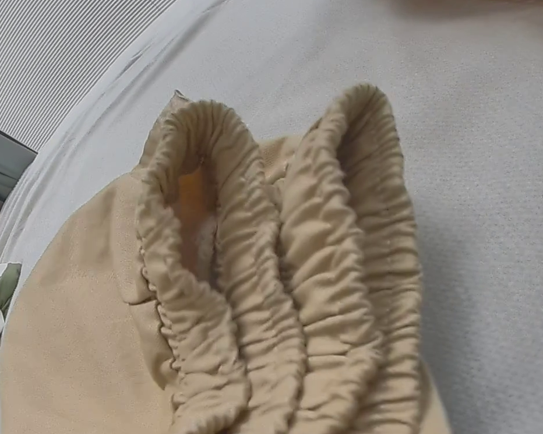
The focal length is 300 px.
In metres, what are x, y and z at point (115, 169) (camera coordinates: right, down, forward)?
(-0.148, -0.052, 0.274)

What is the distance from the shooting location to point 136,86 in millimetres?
381

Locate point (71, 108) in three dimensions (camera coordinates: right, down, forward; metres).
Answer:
(-0.773, -0.479, 1.067)

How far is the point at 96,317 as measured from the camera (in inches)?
5.29

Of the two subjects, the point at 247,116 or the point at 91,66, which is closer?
the point at 247,116

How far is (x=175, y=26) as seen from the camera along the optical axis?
19.07 inches

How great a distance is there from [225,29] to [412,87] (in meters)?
0.252

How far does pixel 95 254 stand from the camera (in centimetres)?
15.6

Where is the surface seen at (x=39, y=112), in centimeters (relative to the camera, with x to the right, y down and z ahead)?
(-90.4, -48.1, 102.6)

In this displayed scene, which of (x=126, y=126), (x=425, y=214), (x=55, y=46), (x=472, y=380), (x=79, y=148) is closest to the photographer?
(x=472, y=380)

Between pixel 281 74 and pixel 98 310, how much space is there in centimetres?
16.8

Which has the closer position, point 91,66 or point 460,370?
point 460,370

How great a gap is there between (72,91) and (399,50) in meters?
1.292

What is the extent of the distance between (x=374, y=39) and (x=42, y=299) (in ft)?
0.789

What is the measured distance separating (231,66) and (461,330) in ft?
0.762

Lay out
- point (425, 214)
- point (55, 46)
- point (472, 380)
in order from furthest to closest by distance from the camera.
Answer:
point (55, 46) > point (425, 214) > point (472, 380)

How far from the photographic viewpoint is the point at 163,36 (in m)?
0.500

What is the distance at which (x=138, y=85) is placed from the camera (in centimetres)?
37.6

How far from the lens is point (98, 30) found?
3.111 ft

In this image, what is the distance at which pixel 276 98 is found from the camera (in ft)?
0.554

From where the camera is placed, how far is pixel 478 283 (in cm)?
7.1

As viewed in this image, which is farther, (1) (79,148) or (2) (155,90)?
(1) (79,148)

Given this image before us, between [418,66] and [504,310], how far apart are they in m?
0.101
